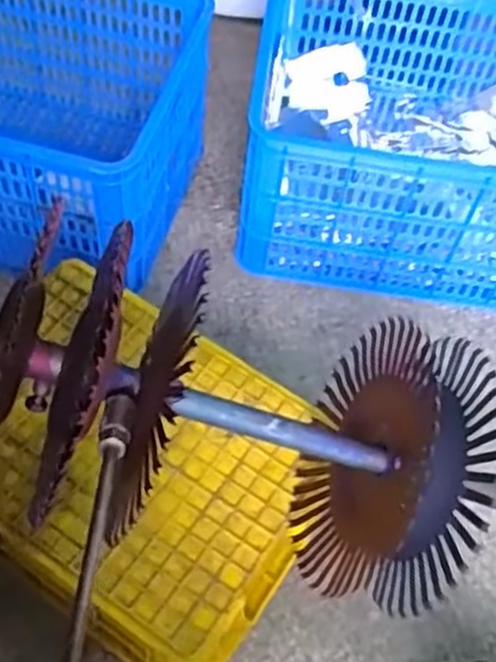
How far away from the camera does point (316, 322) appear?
1.010 m

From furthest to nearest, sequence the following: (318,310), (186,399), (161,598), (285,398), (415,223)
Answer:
(318,310)
(415,223)
(285,398)
(161,598)
(186,399)

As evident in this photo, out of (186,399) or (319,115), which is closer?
(186,399)

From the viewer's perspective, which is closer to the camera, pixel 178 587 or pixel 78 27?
pixel 178 587

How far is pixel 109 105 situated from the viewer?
113.0 centimetres

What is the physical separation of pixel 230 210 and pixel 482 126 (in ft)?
1.145

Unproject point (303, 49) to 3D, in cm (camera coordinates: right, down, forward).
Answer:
(7.2, -37.2, 106.0)

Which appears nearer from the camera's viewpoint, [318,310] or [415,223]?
[415,223]

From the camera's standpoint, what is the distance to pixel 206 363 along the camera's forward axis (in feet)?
2.701

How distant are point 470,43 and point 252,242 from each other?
375mm

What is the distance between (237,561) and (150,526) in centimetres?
8.6

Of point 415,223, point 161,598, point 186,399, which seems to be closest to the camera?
point 186,399

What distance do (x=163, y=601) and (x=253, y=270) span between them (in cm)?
46.5

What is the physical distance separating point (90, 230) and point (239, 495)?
0.353 meters

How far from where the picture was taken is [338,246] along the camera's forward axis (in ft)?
3.204

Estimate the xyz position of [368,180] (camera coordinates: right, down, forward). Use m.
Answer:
(0.131, -0.164, 0.876)

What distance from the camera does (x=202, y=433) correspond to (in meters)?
0.789

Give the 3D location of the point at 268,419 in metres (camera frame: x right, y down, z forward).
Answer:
(0.016, 0.072, 0.646)

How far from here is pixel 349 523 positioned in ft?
2.145

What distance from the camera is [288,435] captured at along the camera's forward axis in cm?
64.8

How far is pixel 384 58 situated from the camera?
1061mm

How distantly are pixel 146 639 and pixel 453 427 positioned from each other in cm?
31.9

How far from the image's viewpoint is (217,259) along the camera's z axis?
1.056 m
